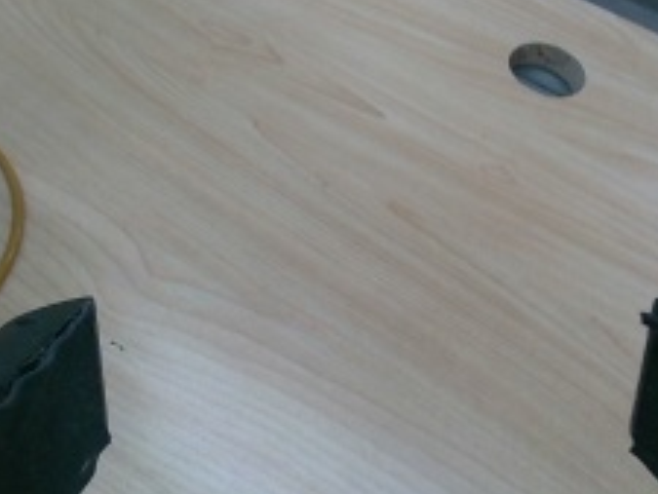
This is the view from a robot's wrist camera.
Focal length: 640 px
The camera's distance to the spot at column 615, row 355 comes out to 0.305 m.
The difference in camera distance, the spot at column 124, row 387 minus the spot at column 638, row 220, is -0.082 m.
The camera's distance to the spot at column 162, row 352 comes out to 0.282 m.
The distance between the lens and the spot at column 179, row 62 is 0.381 m.
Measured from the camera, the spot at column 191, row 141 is 0.349 m away.
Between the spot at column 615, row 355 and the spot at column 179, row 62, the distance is 0.287 m.
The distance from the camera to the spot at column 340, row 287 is 0.310 m.
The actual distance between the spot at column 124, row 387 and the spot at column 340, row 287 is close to 0.110 m.
